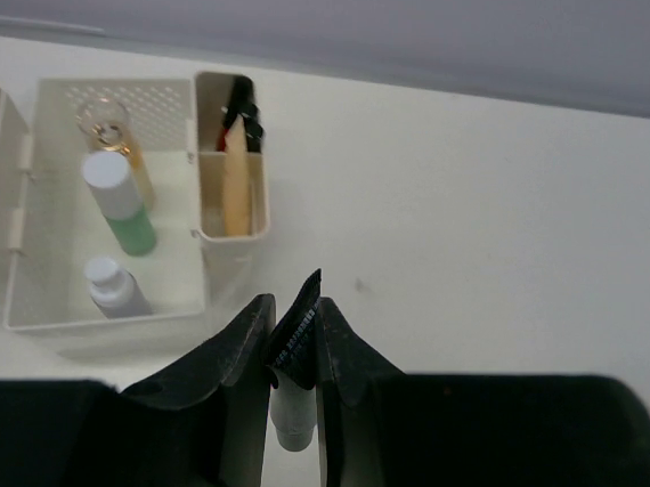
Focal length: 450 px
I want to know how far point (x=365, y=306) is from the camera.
The depth is 413mm.
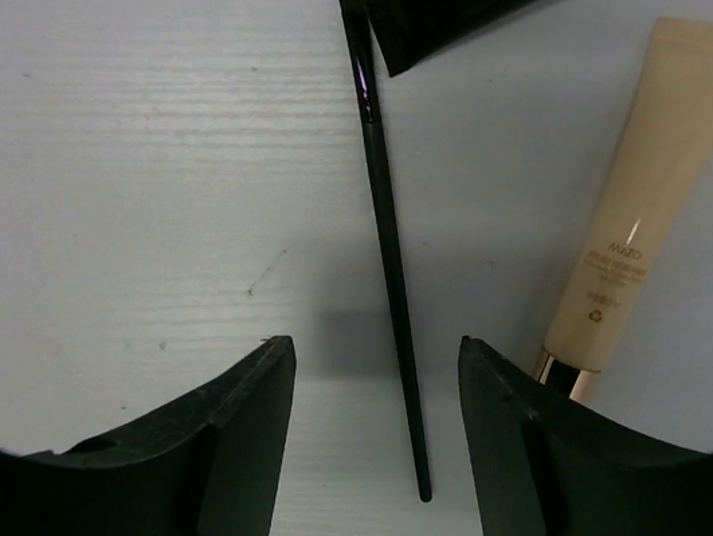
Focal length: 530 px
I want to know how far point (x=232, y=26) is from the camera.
The depth is 149mm.
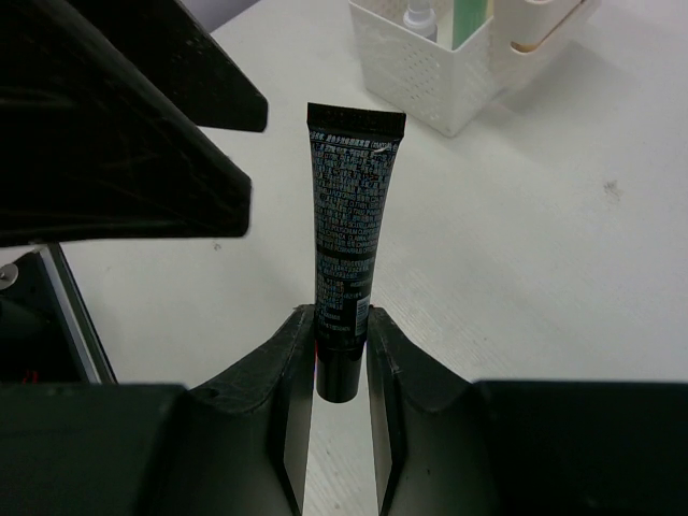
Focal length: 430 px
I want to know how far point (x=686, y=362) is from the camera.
The depth is 291mm.
